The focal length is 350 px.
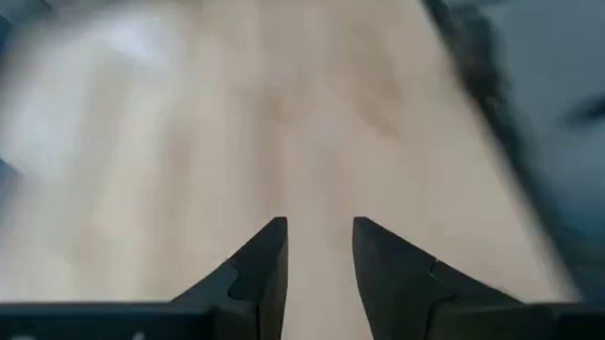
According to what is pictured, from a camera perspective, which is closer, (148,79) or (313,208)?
(313,208)

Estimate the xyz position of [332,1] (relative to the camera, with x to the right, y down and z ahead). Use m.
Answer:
(0.039, -0.220, 0.461)

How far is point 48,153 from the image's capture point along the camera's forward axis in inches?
17.06

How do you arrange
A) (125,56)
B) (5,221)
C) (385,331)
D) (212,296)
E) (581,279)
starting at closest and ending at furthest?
(212,296) → (385,331) → (581,279) → (5,221) → (125,56)

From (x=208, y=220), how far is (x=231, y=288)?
28.7 centimetres

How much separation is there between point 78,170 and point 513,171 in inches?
18.15

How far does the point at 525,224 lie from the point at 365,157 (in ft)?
0.462

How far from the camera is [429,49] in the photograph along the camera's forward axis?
15.28 inches

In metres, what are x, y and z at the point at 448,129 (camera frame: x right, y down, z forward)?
(0.137, -0.038, 0.335)

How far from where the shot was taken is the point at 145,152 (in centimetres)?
39.8

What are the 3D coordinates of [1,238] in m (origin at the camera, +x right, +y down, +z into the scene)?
(-0.340, 0.078, 0.379)

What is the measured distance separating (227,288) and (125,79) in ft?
1.619

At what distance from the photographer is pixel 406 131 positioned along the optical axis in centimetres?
34.3

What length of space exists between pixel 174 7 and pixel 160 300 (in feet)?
1.447

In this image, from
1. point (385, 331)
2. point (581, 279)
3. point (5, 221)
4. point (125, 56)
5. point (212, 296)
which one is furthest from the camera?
point (125, 56)

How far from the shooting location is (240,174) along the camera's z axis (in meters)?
0.356

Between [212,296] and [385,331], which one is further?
[385,331]

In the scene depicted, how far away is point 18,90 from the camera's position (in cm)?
51.7

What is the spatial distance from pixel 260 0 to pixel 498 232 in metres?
0.421

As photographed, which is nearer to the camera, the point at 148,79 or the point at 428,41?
the point at 428,41

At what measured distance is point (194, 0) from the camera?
53.5 cm

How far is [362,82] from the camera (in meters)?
0.383

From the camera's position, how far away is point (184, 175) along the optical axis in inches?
14.55
